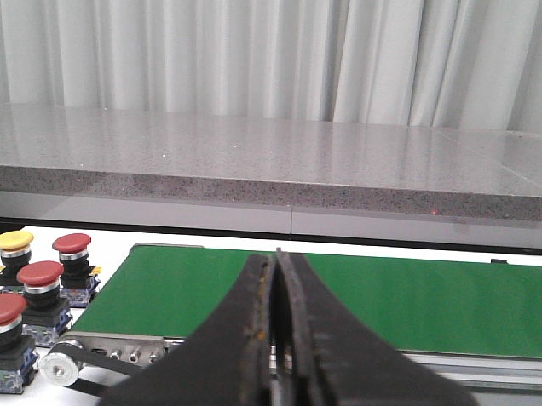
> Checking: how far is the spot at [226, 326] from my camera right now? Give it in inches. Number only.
3.1
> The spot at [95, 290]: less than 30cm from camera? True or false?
False.
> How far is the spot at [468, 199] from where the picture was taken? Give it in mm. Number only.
613
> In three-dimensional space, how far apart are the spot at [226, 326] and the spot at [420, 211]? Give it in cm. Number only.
59.4
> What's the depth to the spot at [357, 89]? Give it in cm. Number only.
104.6
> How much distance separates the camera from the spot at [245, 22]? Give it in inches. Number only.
39.6
